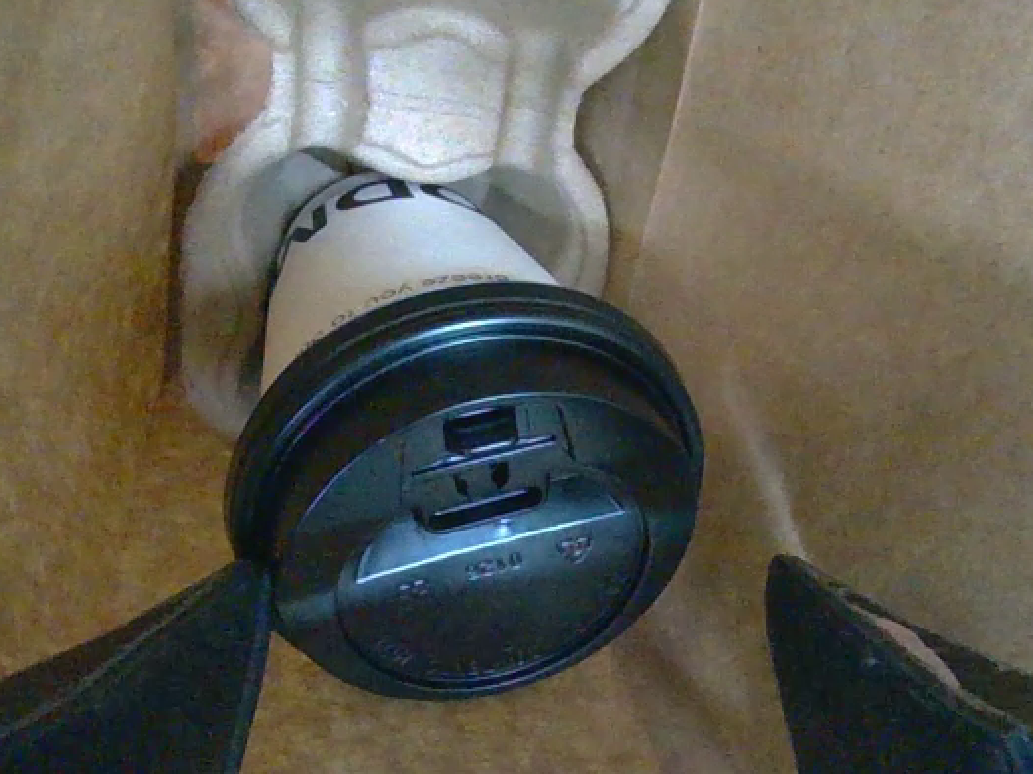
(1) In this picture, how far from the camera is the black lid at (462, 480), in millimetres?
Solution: approx. 136 millimetres
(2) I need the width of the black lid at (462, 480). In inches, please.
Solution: approx. 3.0 inches
